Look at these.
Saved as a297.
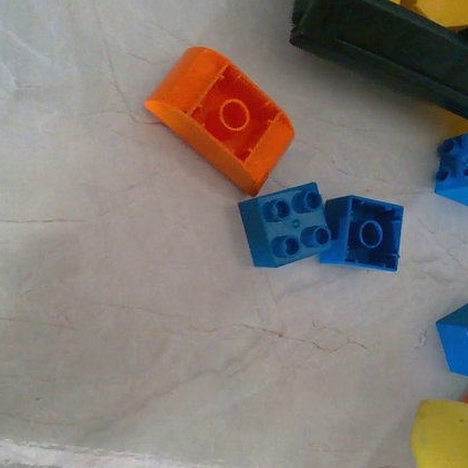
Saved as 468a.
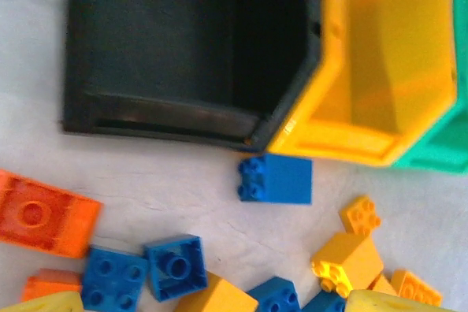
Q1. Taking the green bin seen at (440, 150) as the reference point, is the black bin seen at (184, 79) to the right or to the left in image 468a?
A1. Left.

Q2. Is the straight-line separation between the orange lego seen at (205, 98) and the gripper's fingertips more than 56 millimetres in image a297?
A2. Yes.

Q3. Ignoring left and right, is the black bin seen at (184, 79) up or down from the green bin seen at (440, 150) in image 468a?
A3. Up.

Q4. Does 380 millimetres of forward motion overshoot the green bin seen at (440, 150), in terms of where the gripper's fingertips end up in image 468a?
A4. Yes.

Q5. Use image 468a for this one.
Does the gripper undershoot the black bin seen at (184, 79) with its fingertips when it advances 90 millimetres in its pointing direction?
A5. Yes.

